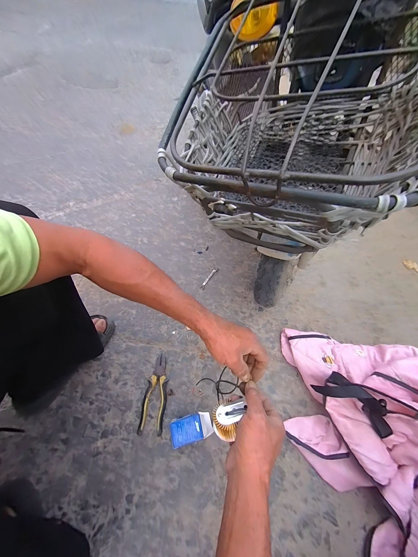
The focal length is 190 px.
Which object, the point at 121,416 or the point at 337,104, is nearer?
the point at 337,104

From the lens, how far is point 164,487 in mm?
436

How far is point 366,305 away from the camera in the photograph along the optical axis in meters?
0.746

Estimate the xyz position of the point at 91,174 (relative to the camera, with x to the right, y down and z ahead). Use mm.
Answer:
(-677, -599, 1094)

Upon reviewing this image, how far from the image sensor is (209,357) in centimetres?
59.0

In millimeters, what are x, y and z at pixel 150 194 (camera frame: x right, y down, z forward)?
(-322, -466, 1045)

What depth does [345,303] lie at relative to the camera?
742 mm

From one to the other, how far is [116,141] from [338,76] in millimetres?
1480

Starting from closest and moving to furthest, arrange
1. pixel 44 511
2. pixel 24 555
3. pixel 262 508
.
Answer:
pixel 262 508 < pixel 24 555 < pixel 44 511

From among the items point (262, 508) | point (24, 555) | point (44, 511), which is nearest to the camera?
point (262, 508)

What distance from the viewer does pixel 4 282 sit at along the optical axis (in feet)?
0.682

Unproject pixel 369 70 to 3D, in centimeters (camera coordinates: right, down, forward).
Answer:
(23.3, -30.1, 27.5)

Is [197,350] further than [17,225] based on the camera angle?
Yes

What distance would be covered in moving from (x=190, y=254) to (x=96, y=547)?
2.615 ft

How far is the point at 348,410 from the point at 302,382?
0.128 m

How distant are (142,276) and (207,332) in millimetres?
136

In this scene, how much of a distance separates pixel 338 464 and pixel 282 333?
12.69 inches

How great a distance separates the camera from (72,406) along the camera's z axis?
0.501 metres

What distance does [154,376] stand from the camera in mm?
535

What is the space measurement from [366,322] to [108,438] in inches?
35.64

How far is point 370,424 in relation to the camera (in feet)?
1.460

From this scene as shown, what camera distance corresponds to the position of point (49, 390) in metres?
0.489

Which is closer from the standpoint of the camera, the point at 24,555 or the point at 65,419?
the point at 24,555
